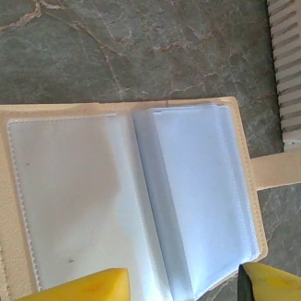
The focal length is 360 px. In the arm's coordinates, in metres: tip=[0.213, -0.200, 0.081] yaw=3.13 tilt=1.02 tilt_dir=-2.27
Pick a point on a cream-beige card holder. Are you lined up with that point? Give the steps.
Cream-beige card holder: at (120, 203)
Spot straight below the gripper: (66, 272)
Error right in the picture ~ 0.024 m
Error up in the picture ~ 0.027 m
Picture right, in the arm's axes = (cos(yaw), sin(yaw)) = (cos(3.13), sin(3.13)) = (-1.000, 0.012)
Picture up, in the arm's axes = (-sin(yaw), cos(yaw)) = (-0.012, -1.000)
Move = error right * picture right + error up * picture up = 0.024 * (-1.000, 0.012) + 0.027 * (-0.012, -1.000) = (-0.024, -0.027) m
Target = tip + move = (0.213, -0.200) + (-0.024, -0.027) = (0.189, -0.227) m
Length of the move = sqrt((-0.024)**2 + (-0.027)**2) = 0.036 m
Lined up (within 0.02 m)? 0.036 >= 0.02, so no
